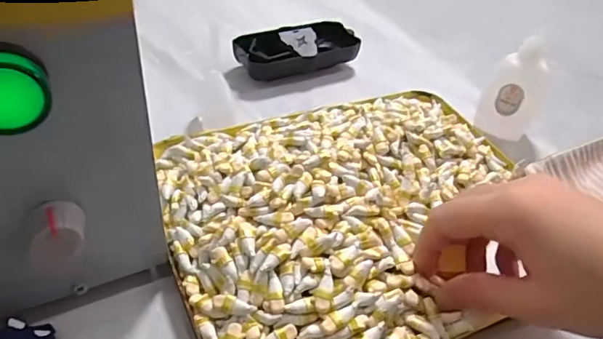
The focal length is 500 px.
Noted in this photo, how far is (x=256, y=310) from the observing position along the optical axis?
0.815 feet

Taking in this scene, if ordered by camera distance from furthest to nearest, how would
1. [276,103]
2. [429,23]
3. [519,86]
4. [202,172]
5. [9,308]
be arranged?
[429,23] > [276,103] > [519,86] > [202,172] > [9,308]

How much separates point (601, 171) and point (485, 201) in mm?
200

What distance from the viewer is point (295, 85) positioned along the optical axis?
434 mm

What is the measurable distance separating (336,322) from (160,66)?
11.25 inches

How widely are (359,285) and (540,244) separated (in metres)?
0.089

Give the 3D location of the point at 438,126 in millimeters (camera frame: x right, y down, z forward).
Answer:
(100, -31, 360)

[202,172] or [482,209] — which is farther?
[202,172]

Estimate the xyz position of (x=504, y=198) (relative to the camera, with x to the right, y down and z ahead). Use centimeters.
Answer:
(9.3, 1.3, 22.6)

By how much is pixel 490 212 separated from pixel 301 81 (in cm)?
24.8

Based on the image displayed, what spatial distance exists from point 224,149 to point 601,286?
0.228m

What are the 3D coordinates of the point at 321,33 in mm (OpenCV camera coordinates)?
(18, -123, 452)

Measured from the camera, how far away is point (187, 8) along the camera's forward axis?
0.526 metres

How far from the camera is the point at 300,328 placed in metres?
0.245

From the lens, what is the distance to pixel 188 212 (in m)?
0.292

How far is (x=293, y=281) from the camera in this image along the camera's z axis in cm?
25.2

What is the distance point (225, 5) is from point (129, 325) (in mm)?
383

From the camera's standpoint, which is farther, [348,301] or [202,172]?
[202,172]

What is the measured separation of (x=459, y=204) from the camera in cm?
24.1

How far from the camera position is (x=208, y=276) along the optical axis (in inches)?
10.39

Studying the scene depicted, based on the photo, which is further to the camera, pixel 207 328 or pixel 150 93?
pixel 150 93

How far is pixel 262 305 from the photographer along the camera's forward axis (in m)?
0.249

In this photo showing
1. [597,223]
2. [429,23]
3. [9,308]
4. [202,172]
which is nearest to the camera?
[597,223]
